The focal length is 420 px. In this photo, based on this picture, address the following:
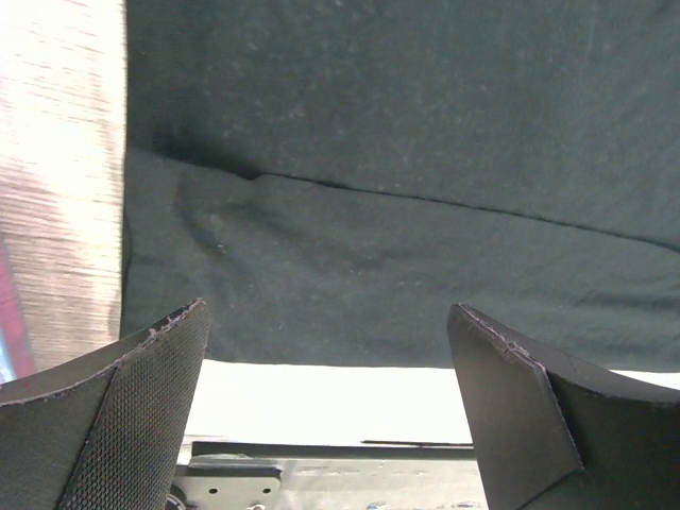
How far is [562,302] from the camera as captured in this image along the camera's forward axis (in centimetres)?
30.8

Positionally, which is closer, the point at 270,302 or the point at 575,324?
the point at 270,302

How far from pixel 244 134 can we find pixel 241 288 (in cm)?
9.0

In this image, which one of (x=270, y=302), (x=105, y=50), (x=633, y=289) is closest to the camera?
(x=105, y=50)

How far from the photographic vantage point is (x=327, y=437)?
321mm

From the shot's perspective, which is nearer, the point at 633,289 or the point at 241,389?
the point at 241,389

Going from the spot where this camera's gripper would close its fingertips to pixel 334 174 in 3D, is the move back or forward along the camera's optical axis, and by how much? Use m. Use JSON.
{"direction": "forward", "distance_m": 0.080}

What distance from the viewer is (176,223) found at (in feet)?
0.729

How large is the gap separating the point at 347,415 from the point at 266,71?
0.242m

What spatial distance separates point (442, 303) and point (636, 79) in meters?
0.176

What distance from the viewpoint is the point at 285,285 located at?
0.829 feet

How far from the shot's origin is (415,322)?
11.30 inches

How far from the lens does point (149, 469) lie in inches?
3.90

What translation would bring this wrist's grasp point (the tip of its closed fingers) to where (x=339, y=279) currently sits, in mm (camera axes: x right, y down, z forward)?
(2, -4, 110)

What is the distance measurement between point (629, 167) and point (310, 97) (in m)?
0.211

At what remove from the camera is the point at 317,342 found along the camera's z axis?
0.910 ft

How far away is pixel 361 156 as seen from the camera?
0.227 metres

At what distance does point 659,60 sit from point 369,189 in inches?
7.22

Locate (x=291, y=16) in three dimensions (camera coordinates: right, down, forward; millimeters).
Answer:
(-23, -111, 190)

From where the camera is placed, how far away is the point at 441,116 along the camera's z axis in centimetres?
22.6

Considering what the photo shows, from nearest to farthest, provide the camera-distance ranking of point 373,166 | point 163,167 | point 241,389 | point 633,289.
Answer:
1. point 163,167
2. point 373,166
3. point 241,389
4. point 633,289

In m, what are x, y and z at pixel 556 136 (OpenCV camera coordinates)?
(0.128, -0.072, 0.246)

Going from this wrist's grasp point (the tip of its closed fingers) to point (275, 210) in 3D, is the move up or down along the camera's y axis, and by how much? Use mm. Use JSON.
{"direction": "up", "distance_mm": 44}

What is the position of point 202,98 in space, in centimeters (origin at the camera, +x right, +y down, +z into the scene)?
(-6.6, -7.6, 19.8)

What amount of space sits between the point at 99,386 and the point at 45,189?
167 millimetres

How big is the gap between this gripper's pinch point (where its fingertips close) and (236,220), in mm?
103

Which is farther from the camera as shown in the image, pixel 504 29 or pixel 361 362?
pixel 361 362
